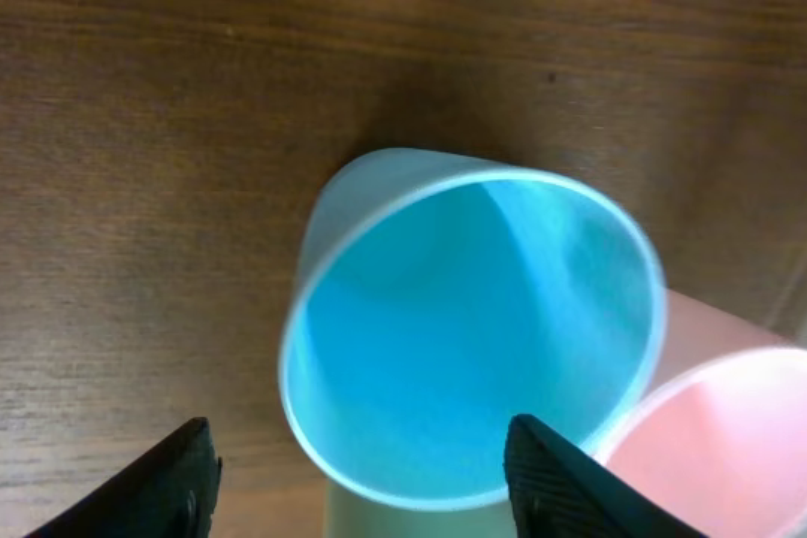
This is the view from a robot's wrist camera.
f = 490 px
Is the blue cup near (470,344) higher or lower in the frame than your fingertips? higher
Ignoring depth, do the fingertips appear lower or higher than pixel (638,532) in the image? higher
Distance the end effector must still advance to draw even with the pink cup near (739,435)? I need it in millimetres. 38
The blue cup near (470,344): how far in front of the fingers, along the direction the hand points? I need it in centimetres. 5.5
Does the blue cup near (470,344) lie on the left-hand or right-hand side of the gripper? right
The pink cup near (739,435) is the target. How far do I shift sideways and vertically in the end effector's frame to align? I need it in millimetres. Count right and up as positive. [113, -37]
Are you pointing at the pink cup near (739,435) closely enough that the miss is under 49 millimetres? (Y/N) N
